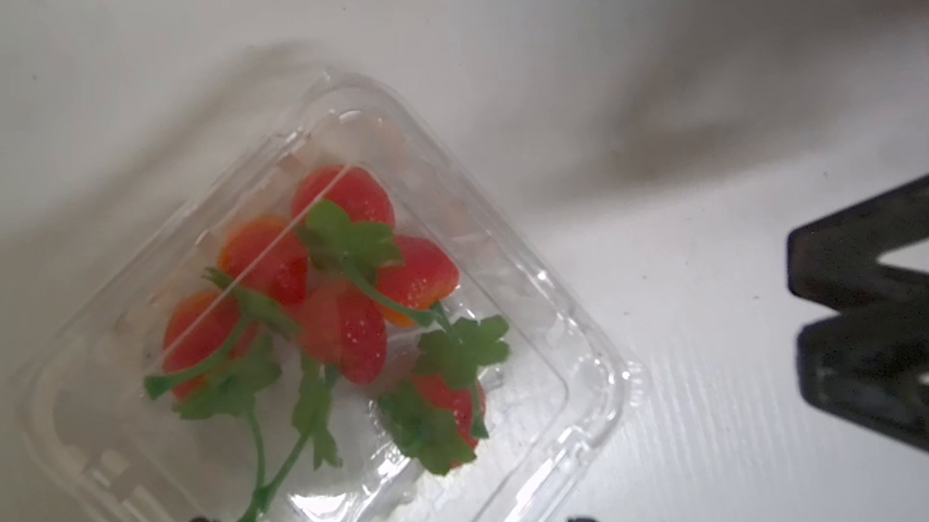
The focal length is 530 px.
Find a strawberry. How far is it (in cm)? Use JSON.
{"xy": [358, 192], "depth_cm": 13.7}
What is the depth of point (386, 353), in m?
0.134
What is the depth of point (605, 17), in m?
0.170
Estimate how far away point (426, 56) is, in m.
0.155
